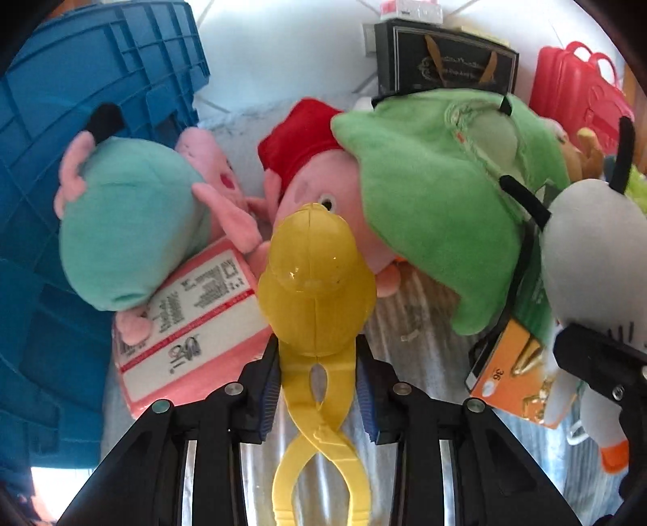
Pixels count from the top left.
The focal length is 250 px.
1. What's the z-distance of the point at x=393, y=405 from the camera? Round it.
From where the picture was taken, the point at x=393, y=405 is about 7cm away.
2. From the camera, how far is the point at x=409, y=128? Round it.
The camera is separated from the point at x=409, y=128 by 12cm.
3. What's the camera's distance to the point at x=251, y=469? Round it.
The estimated depth of the point at x=251, y=469 from the camera is 12cm.
4. Which is closer to where the photo was taken from, the point at x=333, y=68 or the point at x=347, y=404?
Looking at the point at x=333, y=68 and the point at x=347, y=404, the camera sits closer to the point at x=347, y=404.
5. From this vantage point, how far off is the point at x=348, y=138? Round it.
In this image, the depth of the point at x=348, y=138 is roughly 11cm.
6. I'd like the distance from the camera to the point at x=323, y=63. Round it.
The estimated depth of the point at x=323, y=63 from the camera is 39cm.
